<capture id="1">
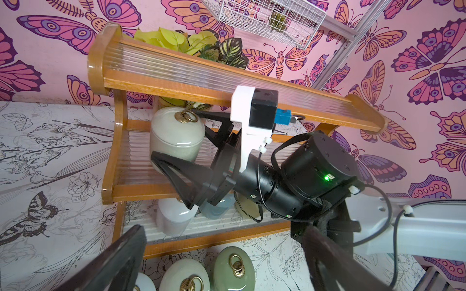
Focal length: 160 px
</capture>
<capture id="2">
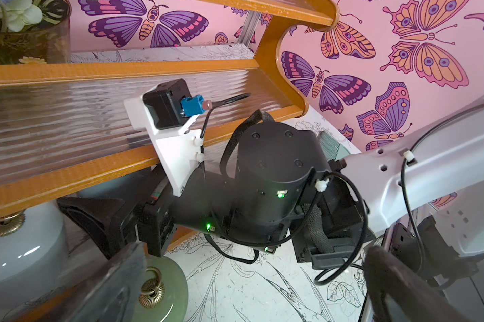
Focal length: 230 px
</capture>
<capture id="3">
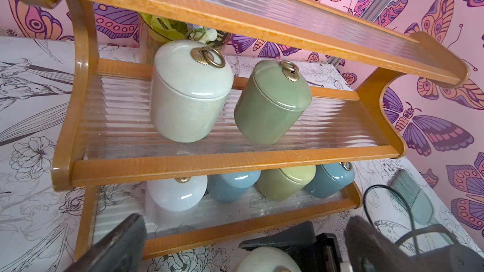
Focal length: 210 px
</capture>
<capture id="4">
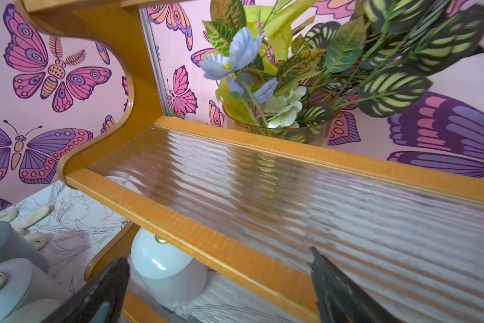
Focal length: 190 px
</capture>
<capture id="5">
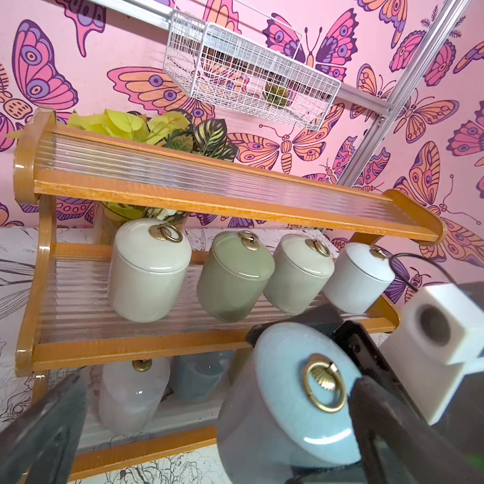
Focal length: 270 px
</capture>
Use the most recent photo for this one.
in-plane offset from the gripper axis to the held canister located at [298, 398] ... right: 4.2 centimetres / down: 5.0 centimetres
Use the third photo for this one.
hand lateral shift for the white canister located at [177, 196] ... left: 8.3 centimetres
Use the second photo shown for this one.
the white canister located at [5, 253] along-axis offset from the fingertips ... 5.3 centimetres
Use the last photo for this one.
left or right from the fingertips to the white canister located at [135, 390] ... left
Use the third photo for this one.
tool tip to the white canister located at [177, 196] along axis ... 11.4 centimetres
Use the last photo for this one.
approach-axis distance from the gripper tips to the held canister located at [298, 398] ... 3.1 centimetres
